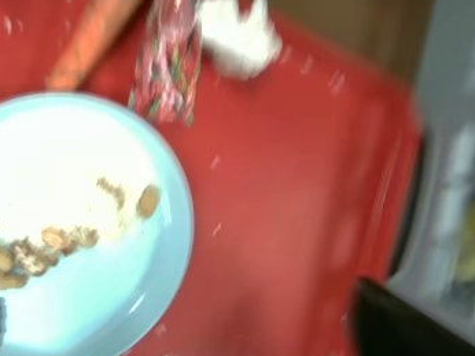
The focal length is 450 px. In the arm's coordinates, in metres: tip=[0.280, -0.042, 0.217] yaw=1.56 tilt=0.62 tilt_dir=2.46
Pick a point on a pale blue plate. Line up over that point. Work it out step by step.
Pale blue plate: pixel (85, 309)
Where the gripper would land: (38, 195)
Error right in the image: about 0.034 m
Error up in the image: about -0.082 m
Image right, in the arm's axes = (cos(yaw), sin(yaw)) = (cos(1.56), sin(1.56)) = (0.011, 1.000)
Image up, in the arm's axes = (-sin(yaw), cos(yaw)) = (-1.000, 0.011)
Move = error right * image right + error up * image up = 0.034 * (0.011, 1.000) + (-0.082) * (-1.000, 0.011) = (0.082, 0.033) m
Target = tip + move = (0.280, -0.042) + (0.082, 0.033) = (0.362, -0.009) m
Length of the move = sqrt(0.082^2 + 0.033^2) = 0.088 m
Lined up already (within 0.02 m)? 0.088 >= 0.02, so no
